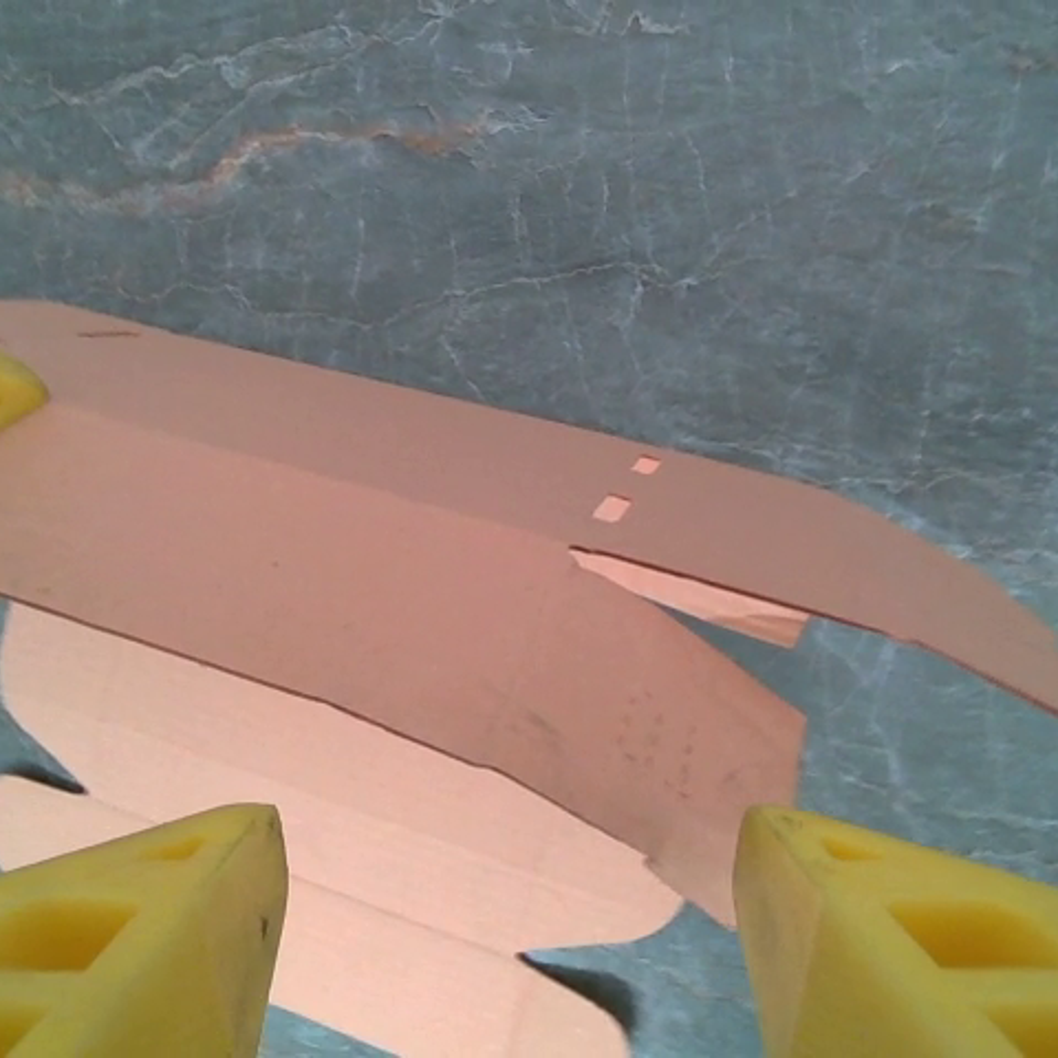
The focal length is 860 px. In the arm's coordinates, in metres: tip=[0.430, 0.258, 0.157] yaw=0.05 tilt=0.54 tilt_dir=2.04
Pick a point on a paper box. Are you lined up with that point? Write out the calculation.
Paper box: pixel (369, 598)
Spot straight below the gripper: (635, 675)
Gap right in the image ≈ -0.025 m
Gap up in the image ≈ 0.025 m
Image right, in the arm's axes = (cos(yaw), sin(yaw)) = (cos(0.05), sin(0.05)) = (0.999, 0.050)
Image up, in the arm's axes = (-sin(yaw), cos(yaw)) = (-0.050, 0.999)
Move = gap right × image right + gap up × image up = -0.025 × (0.999, 0.050) + 0.025 × (-0.050, 0.999) = (-0.026, 0.024) m
Goal = tip + move = (0.430, 0.258) + (-0.026, 0.024) = (0.404, 0.282) m
Length of the move = √((-0.026)² + 0.024²) = 0.035 m
Lined up (within 0.02 m)? 0.035 ≥ 0.02, so no
